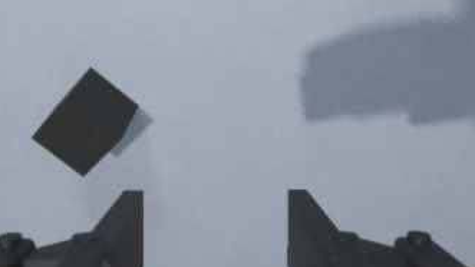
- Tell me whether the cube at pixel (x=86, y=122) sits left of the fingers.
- Yes
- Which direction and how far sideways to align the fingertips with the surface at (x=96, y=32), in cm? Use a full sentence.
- Taken left-right from the claw, the surface at (x=96, y=32) is located 6 centimeters to the left.
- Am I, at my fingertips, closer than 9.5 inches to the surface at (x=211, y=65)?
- Yes
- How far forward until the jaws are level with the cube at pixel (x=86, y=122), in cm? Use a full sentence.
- The along-axis distance from the fingertips to the cube at pixel (x=86, y=122) works out to 12 centimeters.
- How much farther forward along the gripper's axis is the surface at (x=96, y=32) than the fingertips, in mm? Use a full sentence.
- In the pointing direction, the distance still to close between the jaws and the surface at (x=96, y=32) is 142 millimeters.
